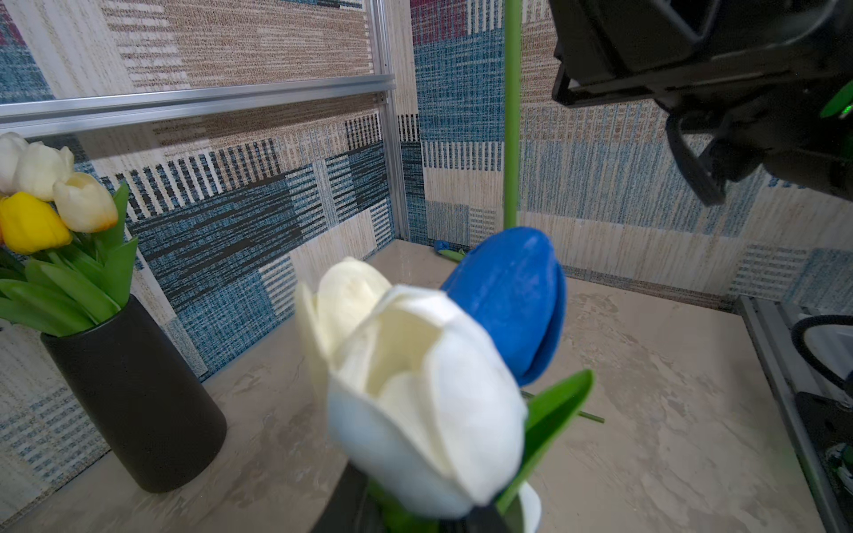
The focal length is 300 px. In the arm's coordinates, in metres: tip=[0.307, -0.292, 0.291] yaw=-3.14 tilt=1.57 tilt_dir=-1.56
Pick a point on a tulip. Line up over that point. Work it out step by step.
Tulip: pixel (81, 196)
Where the gripper would land: (407, 430)
Offset right in the picture ≈ -0.252 m
Offset up in the picture ≈ 0.170 m
Picture right, in the arm's axes = (cos(yaw), sin(yaw)) = (cos(-3.14), sin(-3.14)) = (-1.000, -0.002)
Picture up, in the arm's axes = (-sin(yaw), cos(yaw)) = (0.002, -1.000)
Move = offset right × picture right + offset up × picture up = -0.252 × (-1.000, -0.002) + 0.170 × (0.002, -1.000) = (0.252, -0.169) m
Target = tip + move = (0.307, -0.292) + (0.252, -0.169) = (0.559, -0.461) m
Distance to move = √(0.252² + (-0.169)²) = 0.303 m
Lined up before moving (within 0.02 m)? 0.303 ≥ 0.02, so no
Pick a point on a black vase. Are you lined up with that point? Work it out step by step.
Black vase: pixel (158, 419)
Where the gripper would land: (407, 430)
Offset right in the picture ≈ -0.290 m
Offset up in the picture ≈ 0.154 m
Picture right, in the arm's axes = (cos(yaw), sin(yaw)) = (cos(-3.14), sin(-3.14)) = (-1.000, -0.002)
Picture up, in the arm's axes = (-sin(yaw), cos(yaw)) = (0.002, -1.000)
Move = offset right × picture right + offset up × picture up = -0.290 × (-1.000, -0.002) + 0.154 × (0.002, -1.000) = (0.290, -0.153) m
Target = tip + move = (0.307, -0.292) + (0.290, -0.153) = (0.597, -0.445) m
Distance to move = √(0.290² + (-0.153)²) = 0.328 m
Lined up (within 0.02 m)? 0.328 ≥ 0.02, so no
